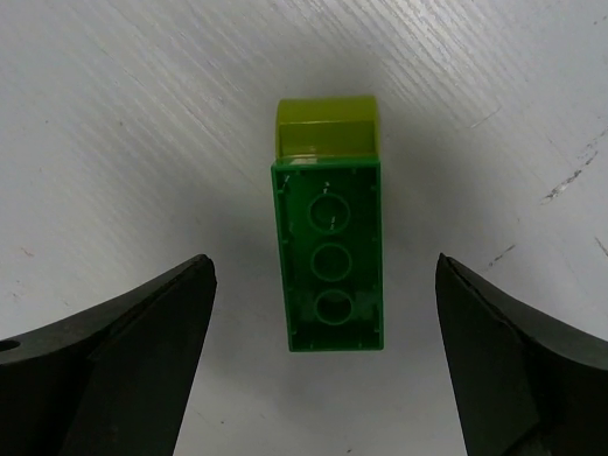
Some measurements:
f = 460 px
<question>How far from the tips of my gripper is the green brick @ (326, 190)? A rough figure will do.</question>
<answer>roughly 0.03 m</answer>
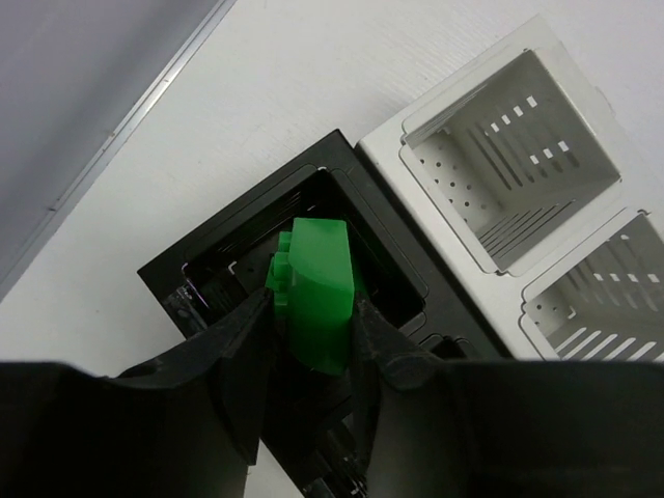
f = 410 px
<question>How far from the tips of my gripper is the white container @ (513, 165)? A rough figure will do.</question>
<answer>roughly 0.17 m</answer>
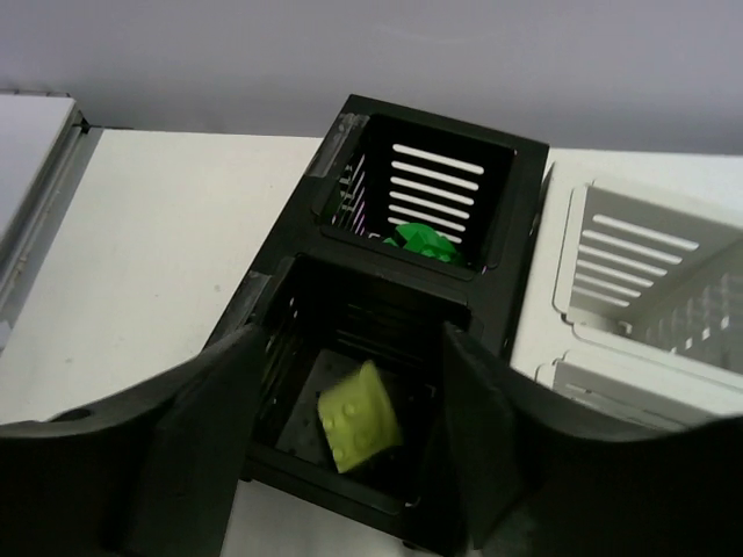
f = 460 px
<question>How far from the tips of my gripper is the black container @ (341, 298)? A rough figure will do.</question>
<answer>roughly 0.07 m</answer>
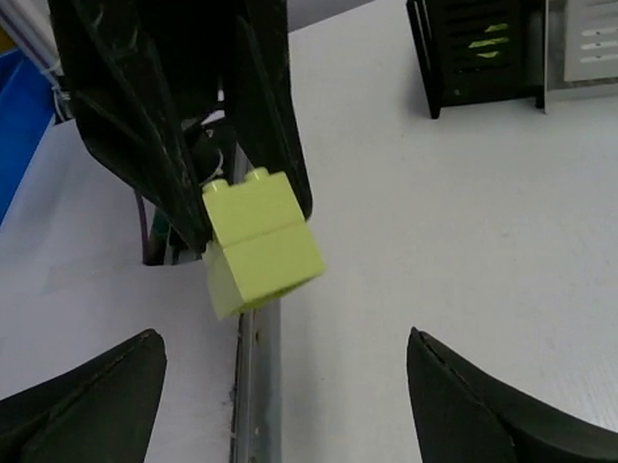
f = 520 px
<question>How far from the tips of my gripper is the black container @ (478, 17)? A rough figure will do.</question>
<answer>roughly 0.41 m</answer>
